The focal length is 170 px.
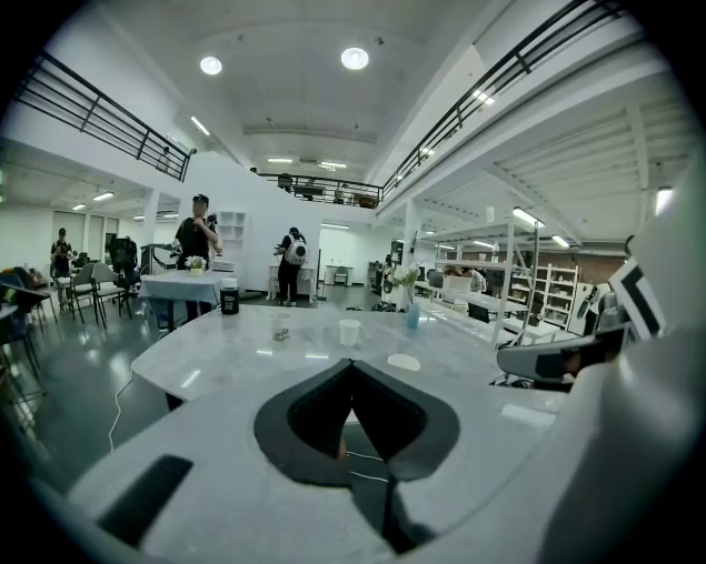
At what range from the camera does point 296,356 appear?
44.9 cm

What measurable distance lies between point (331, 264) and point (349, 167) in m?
4.311

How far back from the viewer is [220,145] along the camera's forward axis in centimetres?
382.5

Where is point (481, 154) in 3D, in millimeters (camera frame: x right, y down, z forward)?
(1465, -1433, 1331)

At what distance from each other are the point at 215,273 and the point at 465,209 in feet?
16.882

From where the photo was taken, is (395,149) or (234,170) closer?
(234,170)

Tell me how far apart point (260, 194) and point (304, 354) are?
4184mm

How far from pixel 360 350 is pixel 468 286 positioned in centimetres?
215.3

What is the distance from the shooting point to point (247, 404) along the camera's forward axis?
0.254m

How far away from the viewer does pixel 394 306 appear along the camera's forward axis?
3433 mm

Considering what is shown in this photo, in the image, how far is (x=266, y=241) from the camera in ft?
11.557

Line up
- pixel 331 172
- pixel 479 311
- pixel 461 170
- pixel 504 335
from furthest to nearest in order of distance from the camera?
pixel 331 172, pixel 479 311, pixel 461 170, pixel 504 335

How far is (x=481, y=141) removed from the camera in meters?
1.264

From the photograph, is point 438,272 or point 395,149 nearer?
point 438,272

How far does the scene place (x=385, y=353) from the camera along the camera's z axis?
51.8 cm

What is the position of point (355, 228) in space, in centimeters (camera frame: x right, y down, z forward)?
(8.0, -191.9, 578.6)

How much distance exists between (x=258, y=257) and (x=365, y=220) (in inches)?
138.98

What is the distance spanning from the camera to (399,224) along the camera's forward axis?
18.070 feet

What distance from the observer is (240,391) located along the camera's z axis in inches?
11.08

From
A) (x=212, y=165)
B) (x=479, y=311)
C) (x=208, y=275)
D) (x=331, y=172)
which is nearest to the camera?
(x=208, y=275)

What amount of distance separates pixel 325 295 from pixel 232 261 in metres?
2.381

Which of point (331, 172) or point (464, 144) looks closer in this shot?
point (464, 144)

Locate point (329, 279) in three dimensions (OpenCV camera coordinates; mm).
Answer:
(-803, -96, 5736)
